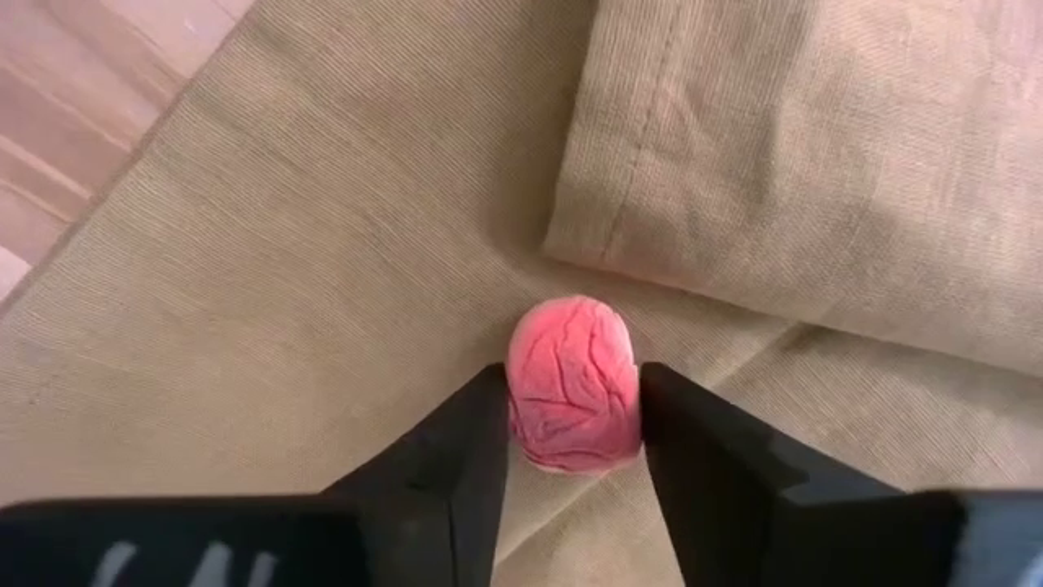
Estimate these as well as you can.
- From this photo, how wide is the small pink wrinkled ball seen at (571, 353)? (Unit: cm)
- 2.3 centimetres
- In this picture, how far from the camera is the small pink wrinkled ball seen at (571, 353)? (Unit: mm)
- 97 millimetres
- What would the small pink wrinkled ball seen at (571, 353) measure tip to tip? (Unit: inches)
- 1.3 inches
